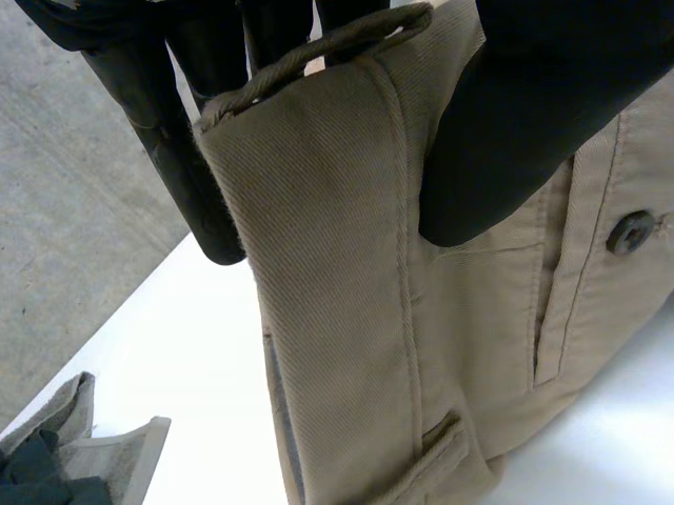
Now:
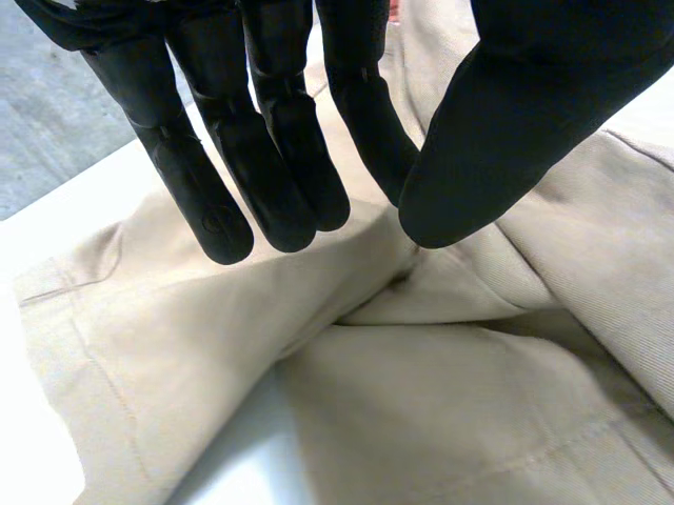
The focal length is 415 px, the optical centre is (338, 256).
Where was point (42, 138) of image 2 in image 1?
[146, 220]
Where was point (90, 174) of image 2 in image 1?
[188, 241]
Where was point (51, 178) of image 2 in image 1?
[157, 252]
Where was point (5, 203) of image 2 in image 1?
[128, 281]
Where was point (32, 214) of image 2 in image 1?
[153, 284]
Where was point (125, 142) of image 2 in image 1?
hidden
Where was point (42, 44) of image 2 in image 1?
[135, 144]
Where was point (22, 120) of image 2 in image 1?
[130, 209]
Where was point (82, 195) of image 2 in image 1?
[192, 259]
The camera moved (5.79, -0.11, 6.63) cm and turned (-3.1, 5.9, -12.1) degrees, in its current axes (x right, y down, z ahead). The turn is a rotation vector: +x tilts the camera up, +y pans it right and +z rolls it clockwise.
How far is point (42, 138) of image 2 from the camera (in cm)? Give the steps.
Match in image 1: (146, 220)
Lens distortion: small
Corrected for the turn = (146, 220) rotated by (3.1, -5.9, 12.1) degrees = (105, 148)
Parallax in x = 105 - 42 = 63 px
Pixels from centre = 105 - 338 = -233 px
Depth = (focal length * move right - pixels from centre * move ahead) / parallax = (415 * 5.79 - (-233) * 6.63) / 63 = (2402.85 - (-1544.79)) / 63 = 3947.64 / 63 = 62.7 cm
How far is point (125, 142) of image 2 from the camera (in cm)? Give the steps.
Match in image 1: hidden, so can't triangulate
Depth by eye: about 69.3 cm
